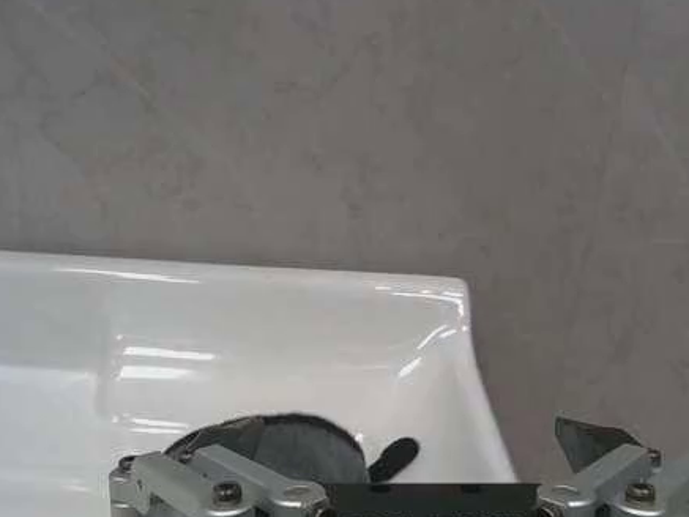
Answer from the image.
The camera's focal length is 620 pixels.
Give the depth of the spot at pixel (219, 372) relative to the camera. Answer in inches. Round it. It's roughly 14 inches from the lens.
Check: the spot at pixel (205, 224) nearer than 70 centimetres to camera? Yep.
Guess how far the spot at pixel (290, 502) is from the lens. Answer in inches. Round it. Around 5 inches.
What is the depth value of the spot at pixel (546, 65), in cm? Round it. Estimated at 37 centimetres.
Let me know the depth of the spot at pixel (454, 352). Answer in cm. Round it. It's about 35 centimetres away.
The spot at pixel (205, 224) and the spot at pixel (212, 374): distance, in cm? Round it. About 10 centimetres apart.
